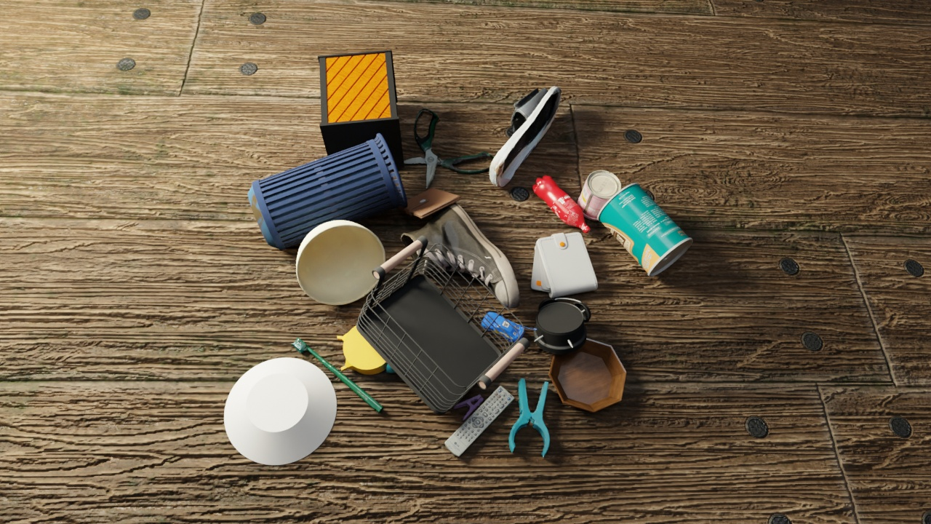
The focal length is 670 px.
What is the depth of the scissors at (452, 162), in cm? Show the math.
Opposite edges: (415, 117), (488, 171)
True size across the view ≈ 18.1 cm
Size in the image = √((488 − 415)² + (171 − 117)²) = 91 px
Depth = focal length × true size ÷ size in the image = 670 × 18.1 ÷ 91 = 133.3 cm
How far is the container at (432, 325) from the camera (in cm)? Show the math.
Opposite edges: (388, 259), (497, 377)
True size across the view ≈ 25.3 cm
Size in the image = √((497 − 388)² + (377 − 259)²) = 161 px
Depth = focal length × true size ÷ size in the image = 670 × 25.3 ÷ 161 = 105.3 cm
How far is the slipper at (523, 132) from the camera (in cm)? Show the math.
Opposite edges: (543, 88), (502, 187)
True size across the view ≈ 21.1 cm
Size in the image = √((543 − 502)² + (187 − 88)²) = 107 px
Depth = focal length × true size ÷ size in the image = 670 × 21.1 ÷ 107 = 132.1 cm
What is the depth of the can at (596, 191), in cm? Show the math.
Opposite edges: (615, 174), (584, 215)
True size across the view ≈ 9.7 cm
Size in the image = √((615 − 584)² + (215 − 174)²) = 51 px
Depth = focal length × true size ÷ size in the image = 670 × 9.7 ÷ 51 = 127.4 cm
